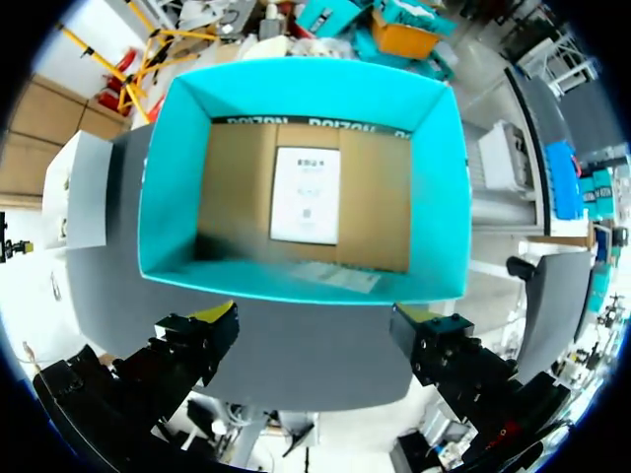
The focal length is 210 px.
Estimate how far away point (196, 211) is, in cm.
33.2
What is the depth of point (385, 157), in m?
0.34
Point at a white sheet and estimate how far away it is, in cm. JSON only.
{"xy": [305, 195], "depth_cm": 34.4}
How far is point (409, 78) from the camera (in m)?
0.20
